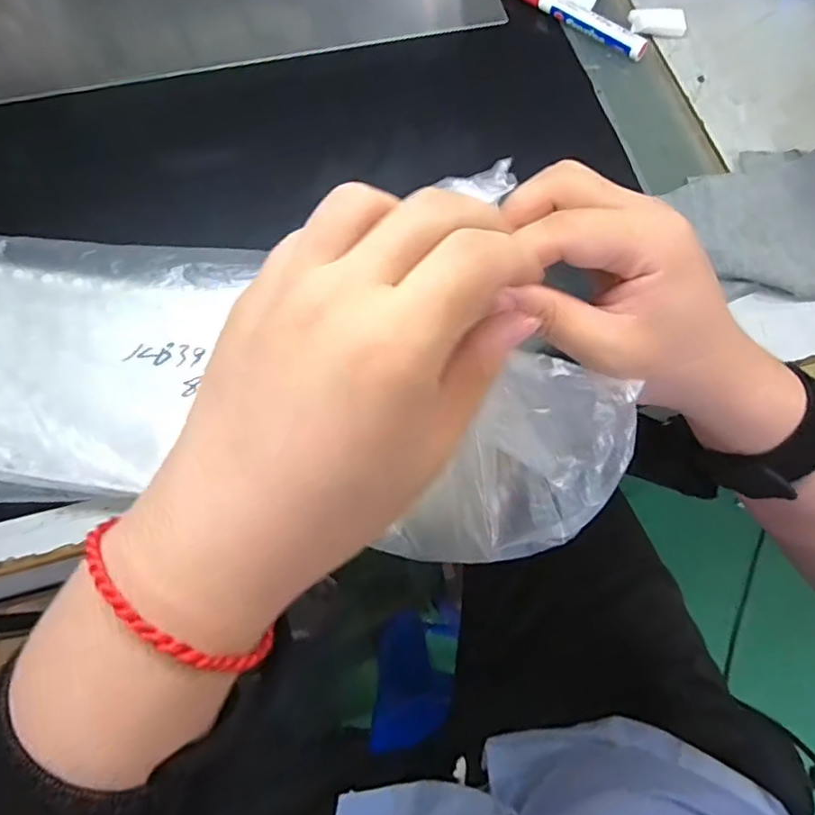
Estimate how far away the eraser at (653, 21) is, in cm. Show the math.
Opposite edges: (628, 21), (686, 21)
True span: about 4.9 cm
Span in the image = 686 - 628 = 58 px
Focal length: about 560 px
Distance = focal length * true span / span in the image = 560 * 4.9 / 58 = 47.3 cm
